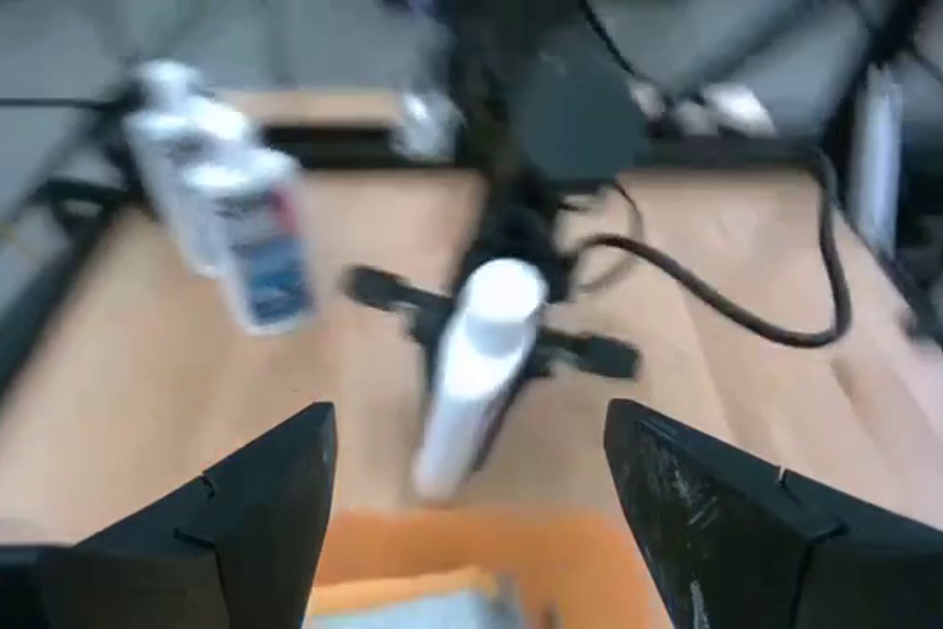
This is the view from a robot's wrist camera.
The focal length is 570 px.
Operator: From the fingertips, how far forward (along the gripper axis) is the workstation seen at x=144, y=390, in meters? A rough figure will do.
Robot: 0.29
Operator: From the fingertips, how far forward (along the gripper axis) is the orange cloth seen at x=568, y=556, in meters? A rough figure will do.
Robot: 0.15
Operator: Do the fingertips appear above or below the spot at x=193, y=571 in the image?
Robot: Above.
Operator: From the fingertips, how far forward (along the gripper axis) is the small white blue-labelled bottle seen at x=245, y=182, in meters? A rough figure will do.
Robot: 0.27
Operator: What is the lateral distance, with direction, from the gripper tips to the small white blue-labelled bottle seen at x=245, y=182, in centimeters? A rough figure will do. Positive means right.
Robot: -12
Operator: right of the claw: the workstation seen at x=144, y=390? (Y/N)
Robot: N.
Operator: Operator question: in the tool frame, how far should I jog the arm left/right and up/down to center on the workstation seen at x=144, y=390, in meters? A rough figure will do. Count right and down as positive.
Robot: [-0.22, 0.14]
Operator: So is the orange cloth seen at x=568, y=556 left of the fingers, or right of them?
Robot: right
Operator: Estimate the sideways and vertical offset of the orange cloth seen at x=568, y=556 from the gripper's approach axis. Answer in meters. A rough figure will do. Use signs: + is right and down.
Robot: [0.07, 0.17]
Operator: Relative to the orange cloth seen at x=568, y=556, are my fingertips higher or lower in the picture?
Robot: Higher.
